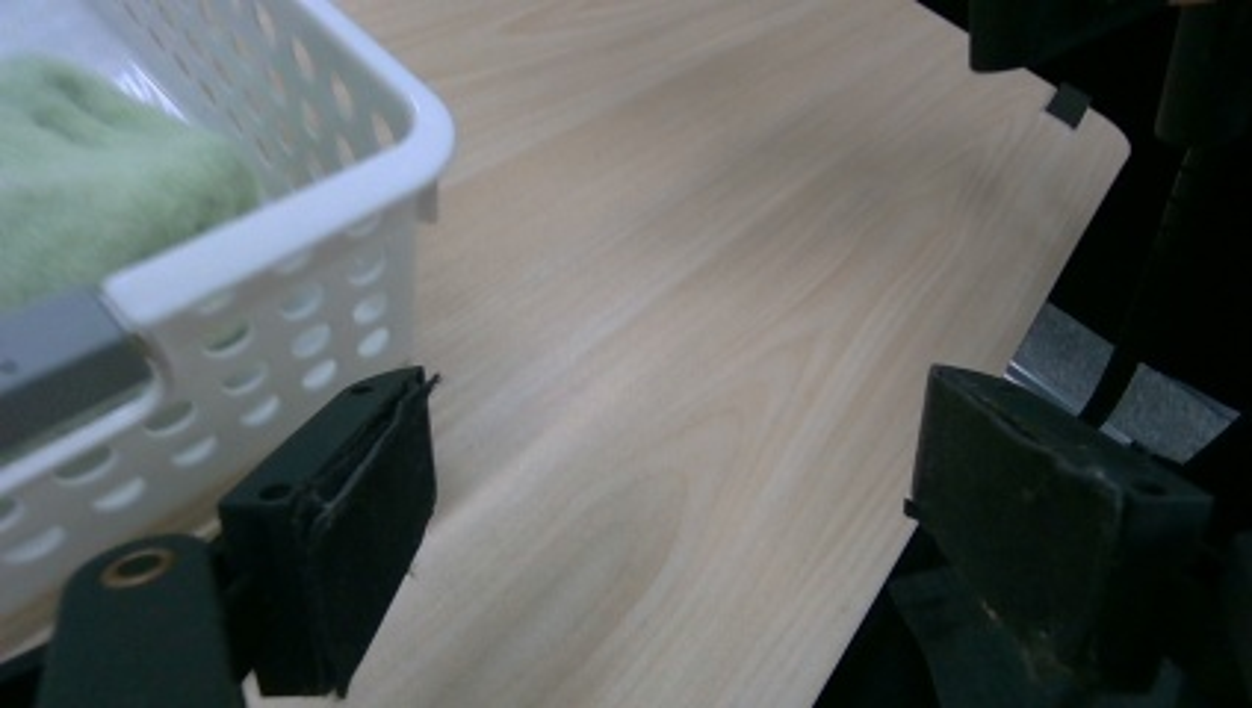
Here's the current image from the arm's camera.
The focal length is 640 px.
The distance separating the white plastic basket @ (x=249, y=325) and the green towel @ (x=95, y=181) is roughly 5 centimeters.
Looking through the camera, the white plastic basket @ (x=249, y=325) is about 12 centimeters away.
